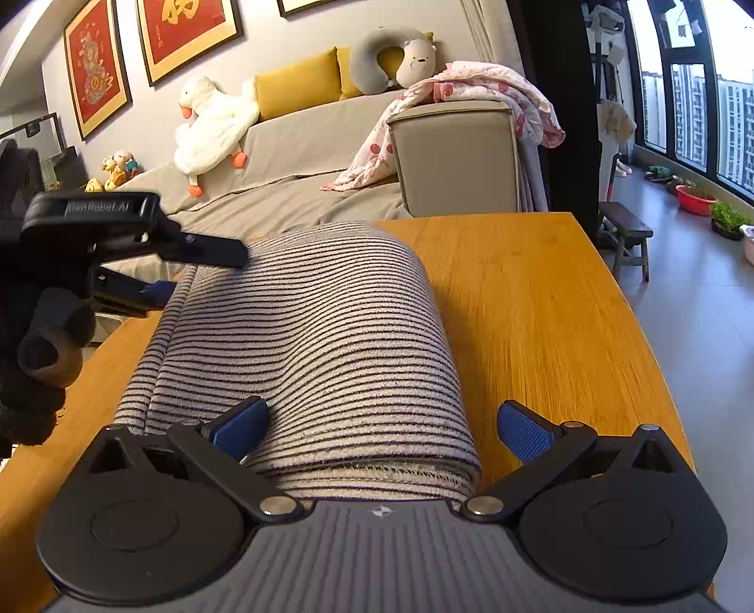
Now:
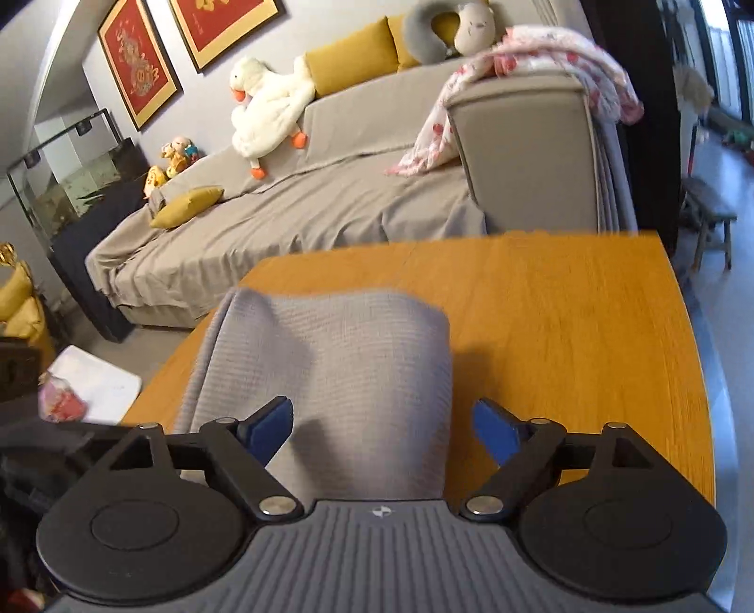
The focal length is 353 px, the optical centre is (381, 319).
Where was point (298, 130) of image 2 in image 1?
[239, 150]
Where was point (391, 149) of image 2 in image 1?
[327, 172]
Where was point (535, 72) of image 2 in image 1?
[469, 98]
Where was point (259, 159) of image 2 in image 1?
[198, 176]
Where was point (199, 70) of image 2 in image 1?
[152, 83]
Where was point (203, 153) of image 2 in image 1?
[142, 169]
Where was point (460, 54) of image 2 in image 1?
[400, 87]
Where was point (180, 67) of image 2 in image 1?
[134, 78]
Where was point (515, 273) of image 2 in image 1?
[451, 236]
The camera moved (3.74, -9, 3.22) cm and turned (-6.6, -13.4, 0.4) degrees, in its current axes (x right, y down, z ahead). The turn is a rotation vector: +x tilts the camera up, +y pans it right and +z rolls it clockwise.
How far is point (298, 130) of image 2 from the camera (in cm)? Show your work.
Same point in image 1: (239, 150)
Lens distortion: too large to triangulate
Depth ~ 129.0 cm
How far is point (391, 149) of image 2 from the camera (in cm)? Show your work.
Same point in image 1: (327, 172)
Lens distortion: too large to triangulate
Depth ~ 115.1 cm
